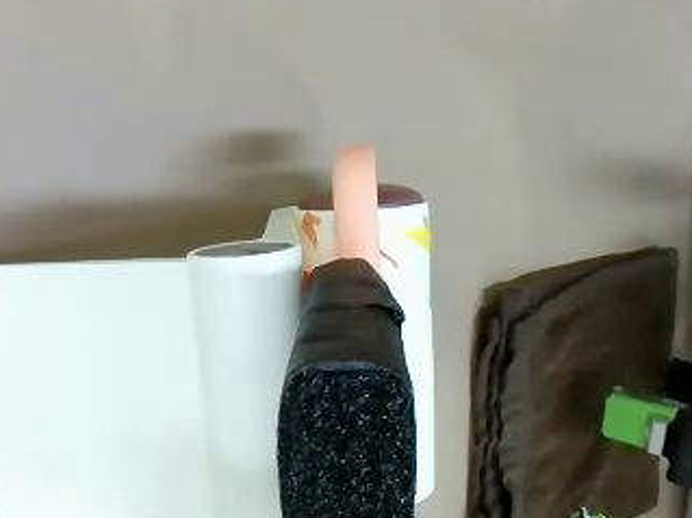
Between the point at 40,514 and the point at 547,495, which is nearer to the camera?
the point at 40,514

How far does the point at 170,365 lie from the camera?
18.9cm

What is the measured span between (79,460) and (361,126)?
16.4 centimetres

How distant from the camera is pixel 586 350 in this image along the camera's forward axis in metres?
0.40

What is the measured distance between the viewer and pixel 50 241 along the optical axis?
230mm

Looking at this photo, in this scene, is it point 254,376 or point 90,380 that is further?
point 90,380

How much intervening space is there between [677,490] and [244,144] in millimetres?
411

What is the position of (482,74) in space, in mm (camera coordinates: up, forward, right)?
(82, 337, 61)

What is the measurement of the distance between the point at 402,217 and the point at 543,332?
0.16 metres

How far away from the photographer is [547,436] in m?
0.38

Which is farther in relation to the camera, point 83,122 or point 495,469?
point 495,469

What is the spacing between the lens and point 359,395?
4.27 inches

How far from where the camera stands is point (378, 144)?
11.99 inches

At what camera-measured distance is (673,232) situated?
1.486 feet

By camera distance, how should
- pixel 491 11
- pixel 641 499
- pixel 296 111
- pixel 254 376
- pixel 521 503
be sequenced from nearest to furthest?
1. pixel 254 376
2. pixel 296 111
3. pixel 491 11
4. pixel 521 503
5. pixel 641 499

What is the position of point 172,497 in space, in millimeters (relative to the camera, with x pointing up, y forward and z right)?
(-63, 196, -46)

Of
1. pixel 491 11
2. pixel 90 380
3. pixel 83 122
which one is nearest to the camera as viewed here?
pixel 90 380

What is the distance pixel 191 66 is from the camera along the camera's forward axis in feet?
0.83

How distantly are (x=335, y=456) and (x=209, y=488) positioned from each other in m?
0.09

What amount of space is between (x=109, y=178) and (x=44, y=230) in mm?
27

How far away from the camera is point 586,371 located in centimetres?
39.8

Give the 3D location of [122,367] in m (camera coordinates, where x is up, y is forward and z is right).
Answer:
(-0.027, 0.195, -0.058)

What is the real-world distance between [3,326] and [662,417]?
278 mm
